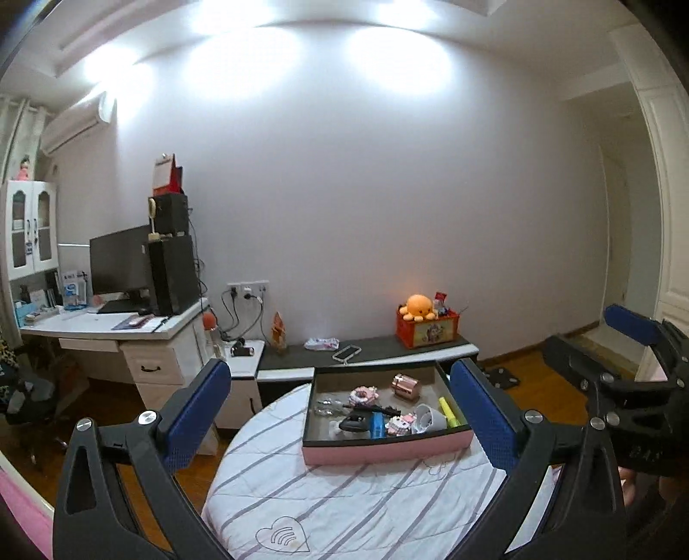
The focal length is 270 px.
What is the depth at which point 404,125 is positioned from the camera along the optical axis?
4.369 feet

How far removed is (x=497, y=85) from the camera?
1.320 m

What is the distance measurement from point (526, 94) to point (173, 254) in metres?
2.762

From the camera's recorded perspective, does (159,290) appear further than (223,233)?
No

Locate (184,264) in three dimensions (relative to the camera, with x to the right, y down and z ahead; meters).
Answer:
(-0.758, -0.096, 1.162)

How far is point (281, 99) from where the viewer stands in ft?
4.000

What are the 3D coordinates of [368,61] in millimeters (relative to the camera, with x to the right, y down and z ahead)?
(191, -1383, 1216)

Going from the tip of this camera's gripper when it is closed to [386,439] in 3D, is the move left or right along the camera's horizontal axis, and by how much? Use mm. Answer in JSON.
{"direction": "right", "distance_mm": 72}

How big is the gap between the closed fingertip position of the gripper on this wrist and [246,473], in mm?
353

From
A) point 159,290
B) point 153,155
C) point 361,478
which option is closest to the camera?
point 361,478

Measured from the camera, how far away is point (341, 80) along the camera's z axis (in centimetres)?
123.2

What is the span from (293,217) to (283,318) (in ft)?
1.844

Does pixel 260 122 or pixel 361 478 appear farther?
pixel 260 122

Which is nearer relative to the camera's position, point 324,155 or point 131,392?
point 324,155

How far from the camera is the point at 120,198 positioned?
119.3cm

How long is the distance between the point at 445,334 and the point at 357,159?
1088mm

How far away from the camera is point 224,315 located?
1413 mm

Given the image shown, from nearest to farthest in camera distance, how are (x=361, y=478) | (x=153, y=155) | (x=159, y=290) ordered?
(x=361, y=478), (x=159, y=290), (x=153, y=155)

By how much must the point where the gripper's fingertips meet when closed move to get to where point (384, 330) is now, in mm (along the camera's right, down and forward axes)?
(282, 245, 1431)

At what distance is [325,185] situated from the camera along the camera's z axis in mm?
1355

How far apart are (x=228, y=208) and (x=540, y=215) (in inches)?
85.34

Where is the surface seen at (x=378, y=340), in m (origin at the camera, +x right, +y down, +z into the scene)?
(0.237, 0.333, 1.505)

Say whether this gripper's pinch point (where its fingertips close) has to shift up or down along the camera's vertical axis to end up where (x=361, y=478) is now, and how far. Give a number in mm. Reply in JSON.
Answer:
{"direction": "down", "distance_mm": 256}

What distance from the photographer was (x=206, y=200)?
128.5 centimetres

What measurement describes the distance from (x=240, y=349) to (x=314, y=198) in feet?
2.885

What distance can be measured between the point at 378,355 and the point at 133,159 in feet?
6.202

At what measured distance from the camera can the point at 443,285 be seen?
1554 millimetres
